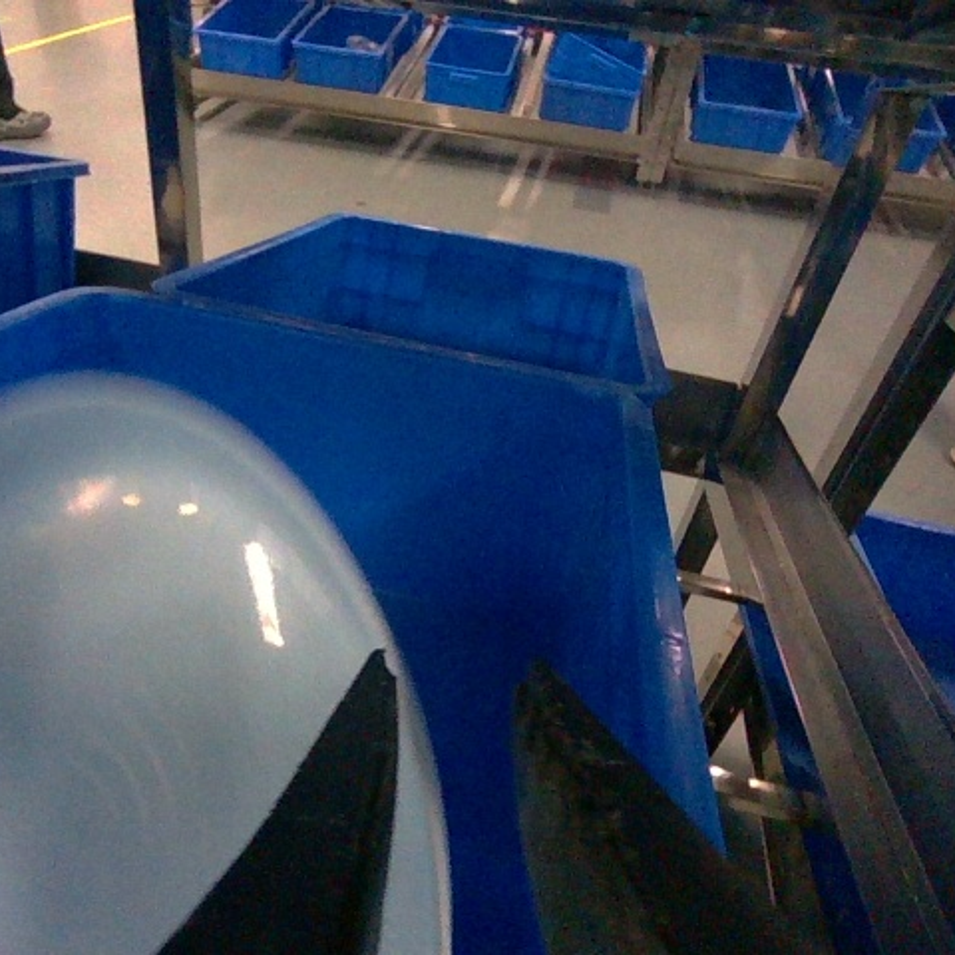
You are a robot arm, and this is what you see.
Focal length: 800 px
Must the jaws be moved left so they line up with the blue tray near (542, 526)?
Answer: Nope.
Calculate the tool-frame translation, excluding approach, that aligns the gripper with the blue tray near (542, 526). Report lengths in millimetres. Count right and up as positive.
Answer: (79, -175)
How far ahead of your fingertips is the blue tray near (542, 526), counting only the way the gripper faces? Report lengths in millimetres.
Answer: 311
